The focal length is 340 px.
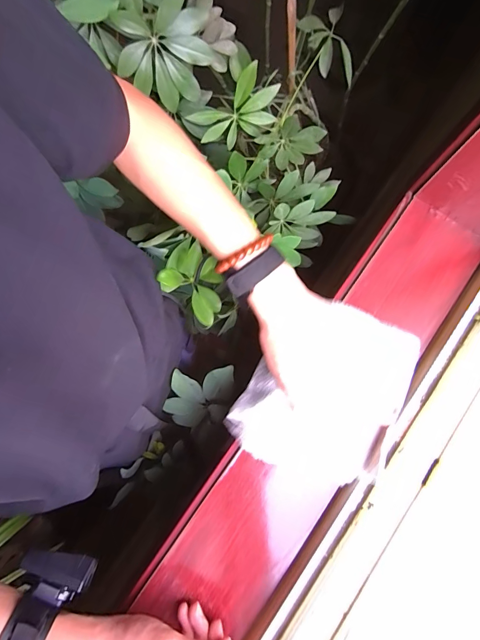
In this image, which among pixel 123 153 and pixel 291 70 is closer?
pixel 123 153

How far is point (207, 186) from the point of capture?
335mm

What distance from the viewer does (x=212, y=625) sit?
0.344m

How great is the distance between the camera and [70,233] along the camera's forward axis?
252 millimetres

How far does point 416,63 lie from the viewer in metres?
1.442

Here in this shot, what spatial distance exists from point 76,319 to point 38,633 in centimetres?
27.1

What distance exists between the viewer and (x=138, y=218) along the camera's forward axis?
63.6 centimetres

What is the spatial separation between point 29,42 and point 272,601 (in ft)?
1.683

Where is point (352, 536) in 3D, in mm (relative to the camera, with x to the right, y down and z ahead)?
(119, 229, 373)

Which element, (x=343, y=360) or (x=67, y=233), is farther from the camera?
(x=343, y=360)

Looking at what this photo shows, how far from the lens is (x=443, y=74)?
4.625 ft

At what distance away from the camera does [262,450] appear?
1.255 ft

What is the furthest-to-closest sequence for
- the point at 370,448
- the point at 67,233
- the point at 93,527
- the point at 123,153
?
the point at 93,527, the point at 370,448, the point at 123,153, the point at 67,233

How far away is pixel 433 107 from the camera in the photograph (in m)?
1.523

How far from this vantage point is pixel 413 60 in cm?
143.8

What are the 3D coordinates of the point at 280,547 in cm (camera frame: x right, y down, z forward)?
(4.2, 24.1, 37.0)

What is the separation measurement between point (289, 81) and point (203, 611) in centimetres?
83.9

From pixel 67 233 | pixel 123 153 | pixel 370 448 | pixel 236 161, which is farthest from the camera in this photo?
pixel 236 161

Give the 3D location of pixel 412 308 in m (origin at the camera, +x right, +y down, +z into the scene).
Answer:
(0.209, -0.015, 0.416)

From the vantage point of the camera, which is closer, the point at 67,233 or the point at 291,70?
the point at 67,233

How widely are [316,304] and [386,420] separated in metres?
0.149

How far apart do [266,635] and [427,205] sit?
0.519 metres

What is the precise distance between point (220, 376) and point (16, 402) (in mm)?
289
